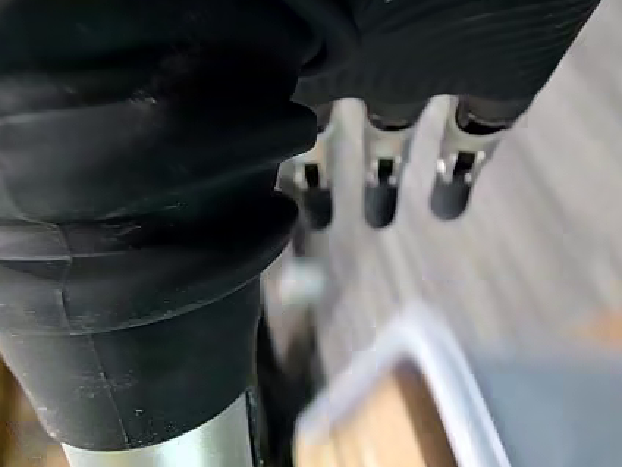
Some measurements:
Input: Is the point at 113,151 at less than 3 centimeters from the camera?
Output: No.
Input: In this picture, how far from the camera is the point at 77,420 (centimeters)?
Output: Roughly 7.1 centimeters from the viewpoint.
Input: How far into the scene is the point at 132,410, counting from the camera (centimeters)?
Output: Looks like 7.1 centimeters.
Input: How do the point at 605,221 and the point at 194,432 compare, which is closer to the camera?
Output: The point at 194,432 is closest.
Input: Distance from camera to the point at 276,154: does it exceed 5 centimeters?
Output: Yes.
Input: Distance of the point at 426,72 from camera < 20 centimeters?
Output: Yes.
